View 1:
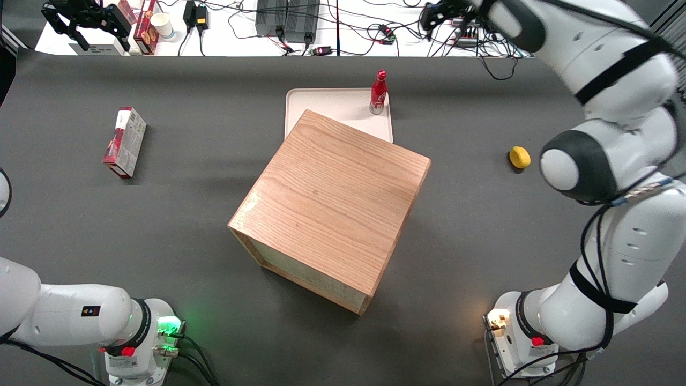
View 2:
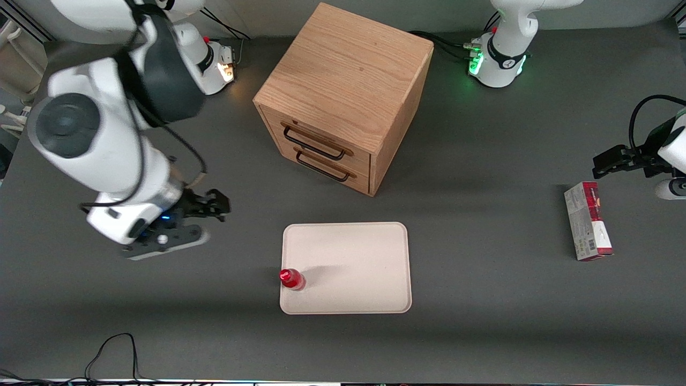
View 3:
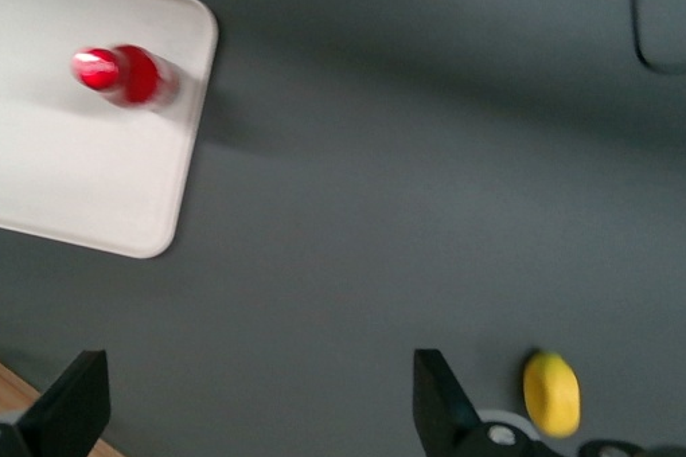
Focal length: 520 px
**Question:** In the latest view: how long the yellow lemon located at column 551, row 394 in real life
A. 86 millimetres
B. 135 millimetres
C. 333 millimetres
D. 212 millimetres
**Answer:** A.

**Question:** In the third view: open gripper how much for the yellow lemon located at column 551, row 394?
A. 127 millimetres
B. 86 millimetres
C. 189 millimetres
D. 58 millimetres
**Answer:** D.

